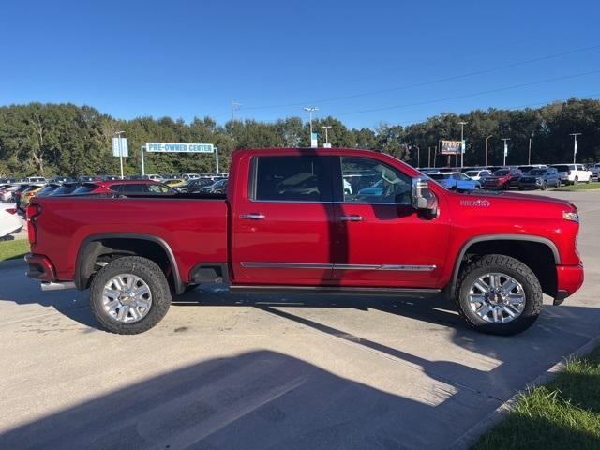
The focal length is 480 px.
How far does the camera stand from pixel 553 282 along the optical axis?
4.93m

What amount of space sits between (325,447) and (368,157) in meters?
2.94

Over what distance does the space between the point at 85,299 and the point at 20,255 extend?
4683mm

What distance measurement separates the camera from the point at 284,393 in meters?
3.73

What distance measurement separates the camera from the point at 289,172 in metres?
5.05

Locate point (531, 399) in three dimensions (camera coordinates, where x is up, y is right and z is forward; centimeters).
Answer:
(-121, 160, 330)

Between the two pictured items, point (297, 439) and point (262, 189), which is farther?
point (262, 189)

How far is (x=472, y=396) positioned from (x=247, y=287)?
8.00 ft

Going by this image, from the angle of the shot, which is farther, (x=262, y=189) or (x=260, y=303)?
(x=260, y=303)

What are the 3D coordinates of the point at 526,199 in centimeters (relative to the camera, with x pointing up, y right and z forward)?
(26, 232, 489)

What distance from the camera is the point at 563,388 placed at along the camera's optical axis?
347 cm

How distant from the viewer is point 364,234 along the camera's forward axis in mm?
4797

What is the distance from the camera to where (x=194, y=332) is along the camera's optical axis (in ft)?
17.0

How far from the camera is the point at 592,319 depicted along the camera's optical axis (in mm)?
5406

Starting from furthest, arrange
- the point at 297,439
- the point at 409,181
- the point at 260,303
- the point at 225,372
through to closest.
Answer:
the point at 260,303
the point at 409,181
the point at 225,372
the point at 297,439

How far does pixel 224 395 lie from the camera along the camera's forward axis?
3.71m

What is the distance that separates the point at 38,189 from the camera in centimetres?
2939

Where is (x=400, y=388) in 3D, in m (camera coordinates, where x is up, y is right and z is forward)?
(-1.29, 0.80, 3.77)

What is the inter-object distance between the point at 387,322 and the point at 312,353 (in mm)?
1264

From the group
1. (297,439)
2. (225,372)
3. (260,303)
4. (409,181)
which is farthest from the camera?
(260,303)

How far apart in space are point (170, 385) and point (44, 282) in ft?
7.51

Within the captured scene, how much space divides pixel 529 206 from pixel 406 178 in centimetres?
124
